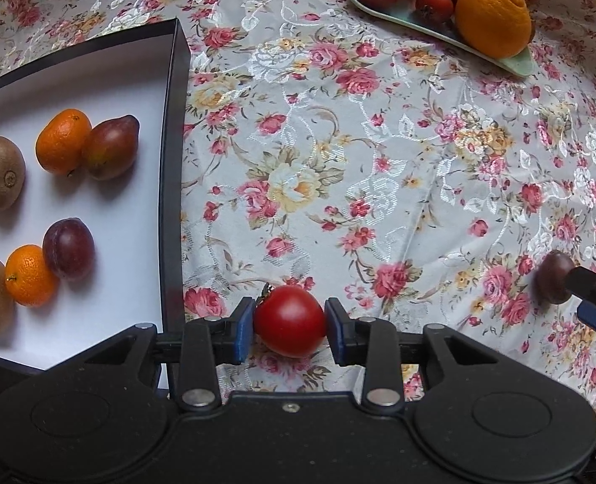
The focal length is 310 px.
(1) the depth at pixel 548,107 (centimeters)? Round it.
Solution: Somewhere near 20 centimeters.
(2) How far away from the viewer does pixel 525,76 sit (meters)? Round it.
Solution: About 0.20 meters from the camera.
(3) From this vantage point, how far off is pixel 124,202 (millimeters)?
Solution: 171 millimeters.
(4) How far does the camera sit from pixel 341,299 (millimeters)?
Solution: Depth: 176 millimeters.
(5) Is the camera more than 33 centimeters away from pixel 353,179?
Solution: No
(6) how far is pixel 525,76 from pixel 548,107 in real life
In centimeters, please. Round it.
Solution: Best guess: 4 centimeters.
